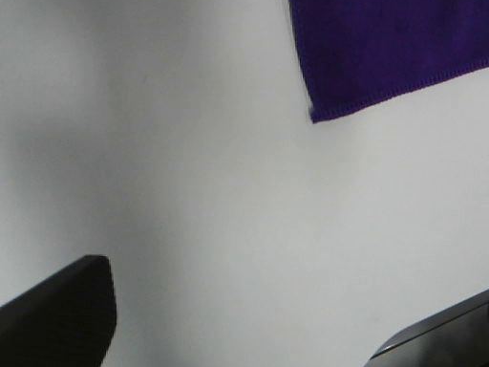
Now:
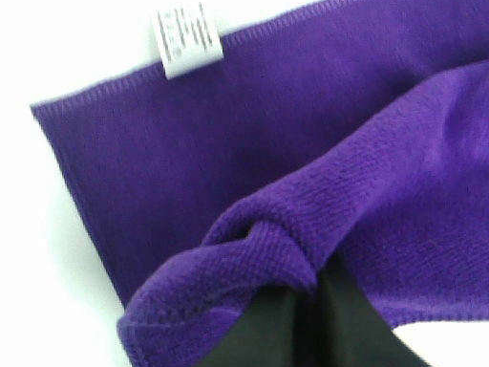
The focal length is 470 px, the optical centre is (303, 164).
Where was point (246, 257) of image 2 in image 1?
moved
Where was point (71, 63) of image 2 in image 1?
out of view
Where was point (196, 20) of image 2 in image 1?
out of view
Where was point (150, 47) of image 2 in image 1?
out of view
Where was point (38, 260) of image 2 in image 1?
out of view
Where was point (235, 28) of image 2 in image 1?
out of view
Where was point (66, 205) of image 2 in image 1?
out of view
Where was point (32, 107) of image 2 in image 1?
out of view
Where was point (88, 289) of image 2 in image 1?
out of view
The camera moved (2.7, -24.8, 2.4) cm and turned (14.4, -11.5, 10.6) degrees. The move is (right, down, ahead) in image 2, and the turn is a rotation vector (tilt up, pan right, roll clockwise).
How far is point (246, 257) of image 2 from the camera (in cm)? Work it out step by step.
In image 1: it moved, so can't triangulate
Estimated depth ≈ 10.0 cm
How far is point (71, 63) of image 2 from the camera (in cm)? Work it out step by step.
In image 1: out of view, so can't triangulate
Estimated depth ≈ 19.6 cm
